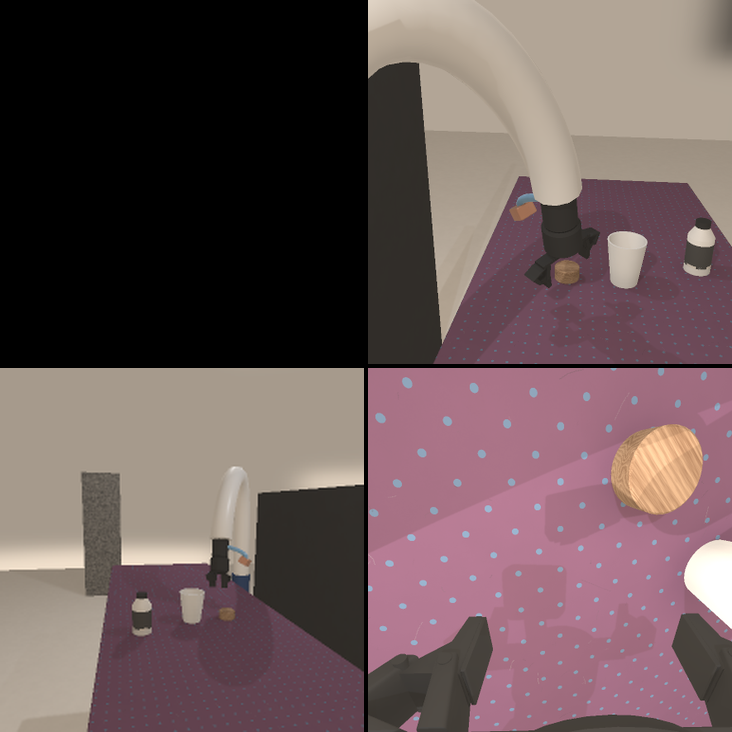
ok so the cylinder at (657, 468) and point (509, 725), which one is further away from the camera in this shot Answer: Point (509, 725) is further away.
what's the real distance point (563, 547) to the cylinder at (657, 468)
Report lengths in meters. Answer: Around 0.076 metres.
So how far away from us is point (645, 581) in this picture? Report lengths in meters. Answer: Close to 0.196 metres.
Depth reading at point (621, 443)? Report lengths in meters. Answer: I'd say 0.156 metres.
